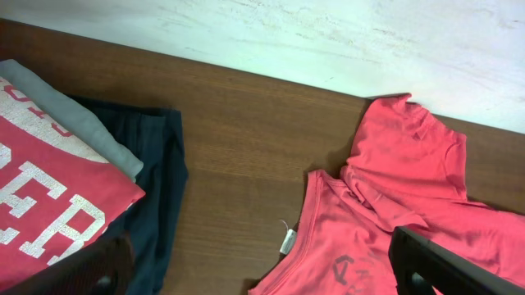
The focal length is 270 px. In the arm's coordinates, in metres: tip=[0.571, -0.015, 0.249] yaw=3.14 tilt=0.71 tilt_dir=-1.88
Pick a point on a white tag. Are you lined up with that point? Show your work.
White tag: at (289, 242)
Spot straight below the gripper: (212, 216)
Offset right in the picture ≈ 0.101 m
Offset up in the picture ≈ -0.033 m
Picture right, in the arm's axes = (cos(yaw), sin(yaw)) = (cos(3.14), sin(3.14)) = (-1.000, 0.002)
Picture up, in the arm's axes = (-sin(yaw), cos(yaw)) = (-0.002, -1.000)
Move = offset right * picture right + offset up * picture up = 0.101 * (-1.000, 0.002) + (-0.033) * (-0.002, -1.000) = (-0.101, 0.033) m
Target = tip + move = (0.571, -0.015) + (-0.101, 0.033) = (0.470, 0.018) m
Length of the move = sqrt((-0.101)^2 + 0.033^2) = 0.106 m
Lined up (within 0.02 m)? 0.106 >= 0.02, so no
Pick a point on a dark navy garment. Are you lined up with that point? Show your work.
Dark navy garment: at (144, 129)
Spot straight below the gripper: (212, 216)
Offset right in the picture ≈ -0.080 m
Offset up in the picture ≈ 0.092 m
Picture right, in the arm's axes = (cos(yaw), sin(yaw)) = (cos(3.14), sin(3.14)) = (-1.000, 0.002)
Picture up, in the arm's axes = (-sin(yaw), cos(yaw)) = (-0.002, -1.000)
Move = offset right * picture right + offset up * picture up = -0.080 * (-1.000, 0.002) + 0.092 * (-0.002, -1.000) = (0.080, -0.092) m
Target = tip + move = (0.571, -0.015) + (0.080, -0.092) = (0.651, -0.107) m
Length of the move = sqrt(0.080^2 + (-0.092)^2) = 0.122 m
Lined up (within 0.02 m)? 0.122 >= 0.02, so no
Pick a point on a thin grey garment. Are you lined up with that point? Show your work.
Thin grey garment: at (70, 114)
Spot straight below the gripper: (212, 216)
Offset right in the picture ≈ -0.141 m
Offset up in the picture ≈ 0.095 m
Picture right, in the arm's axes = (cos(yaw), sin(yaw)) = (cos(3.14), sin(3.14)) = (-1.000, 0.002)
Picture up, in the arm's axes = (-sin(yaw), cos(yaw)) = (-0.002, -1.000)
Move = offset right * picture right + offset up * picture up = -0.141 * (-1.000, 0.002) + 0.095 * (-0.002, -1.000) = (0.141, -0.095) m
Target = tip + move = (0.571, -0.015) + (0.141, -0.095) = (0.712, -0.110) m
Length of the move = sqrt(0.141^2 + (-0.095)^2) = 0.170 m
Lined up (within 0.02 m)? 0.170 >= 0.02, so no
